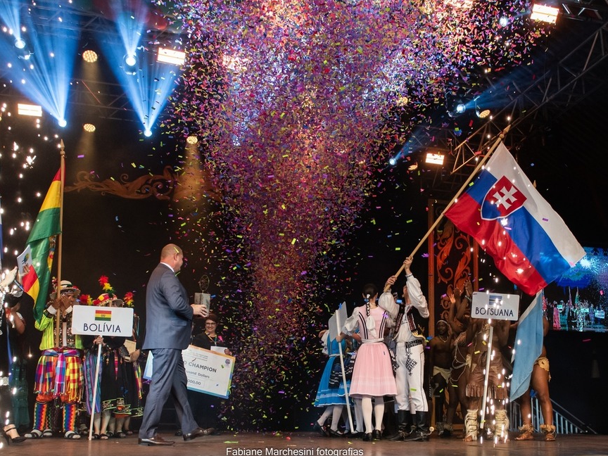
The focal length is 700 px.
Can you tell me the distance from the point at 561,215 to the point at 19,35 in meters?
9.96

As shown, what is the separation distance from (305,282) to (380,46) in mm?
3861

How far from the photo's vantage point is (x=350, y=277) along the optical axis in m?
11.7

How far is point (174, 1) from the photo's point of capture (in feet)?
30.5

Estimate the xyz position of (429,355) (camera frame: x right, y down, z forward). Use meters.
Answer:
(1.80, 1.83, 10.03)

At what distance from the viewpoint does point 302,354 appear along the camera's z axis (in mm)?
11016

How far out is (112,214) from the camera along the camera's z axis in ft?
37.3

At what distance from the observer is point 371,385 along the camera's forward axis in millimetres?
7592

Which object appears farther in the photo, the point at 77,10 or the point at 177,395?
the point at 77,10

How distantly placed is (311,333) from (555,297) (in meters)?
5.30

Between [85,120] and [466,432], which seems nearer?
[466,432]

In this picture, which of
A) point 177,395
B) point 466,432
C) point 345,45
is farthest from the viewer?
point 345,45

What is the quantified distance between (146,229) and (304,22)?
14.1ft

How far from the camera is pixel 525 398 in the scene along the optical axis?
846 cm

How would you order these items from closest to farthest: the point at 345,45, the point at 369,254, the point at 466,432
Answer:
the point at 466,432 < the point at 345,45 < the point at 369,254

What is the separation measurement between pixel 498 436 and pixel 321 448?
245cm

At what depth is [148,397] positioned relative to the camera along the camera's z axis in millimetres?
6127

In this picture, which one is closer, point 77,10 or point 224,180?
point 77,10

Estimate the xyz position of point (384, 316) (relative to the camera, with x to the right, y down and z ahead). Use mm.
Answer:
(896, 983, 7763)

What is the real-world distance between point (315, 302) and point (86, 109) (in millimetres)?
4852

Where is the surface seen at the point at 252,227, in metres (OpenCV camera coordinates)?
(-0.83, -0.01, 11.26)

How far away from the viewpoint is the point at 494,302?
751 cm

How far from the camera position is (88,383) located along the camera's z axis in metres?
7.73
